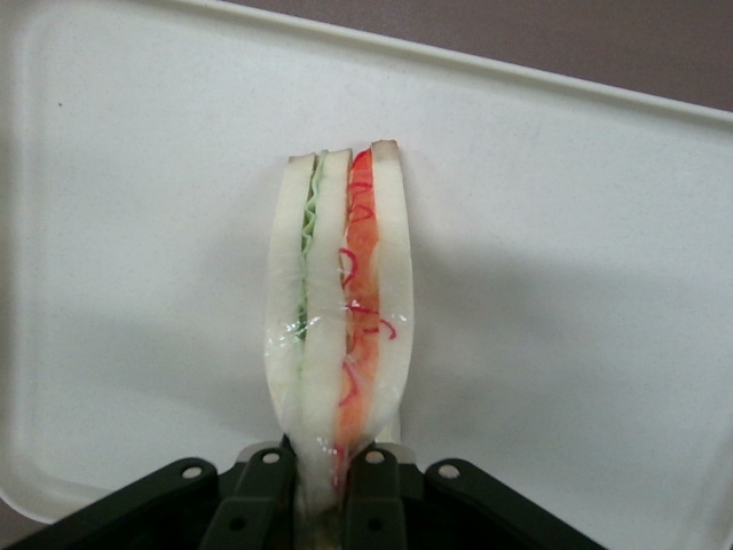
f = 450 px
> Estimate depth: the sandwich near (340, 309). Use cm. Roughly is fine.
14
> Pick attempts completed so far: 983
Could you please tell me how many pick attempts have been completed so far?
So far, 983 pick attempts have been completed.
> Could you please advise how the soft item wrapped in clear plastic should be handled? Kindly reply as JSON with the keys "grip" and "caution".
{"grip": "gentle", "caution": "Avoid squeezing it hard, as it is soft and could be crushed or its wrapper torn."}
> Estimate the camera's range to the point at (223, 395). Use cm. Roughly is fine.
23
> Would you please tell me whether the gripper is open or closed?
The gripper is closed around the item it is holding.
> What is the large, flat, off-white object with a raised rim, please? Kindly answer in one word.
Tray
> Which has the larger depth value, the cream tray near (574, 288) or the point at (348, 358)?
cream tray near (574, 288)
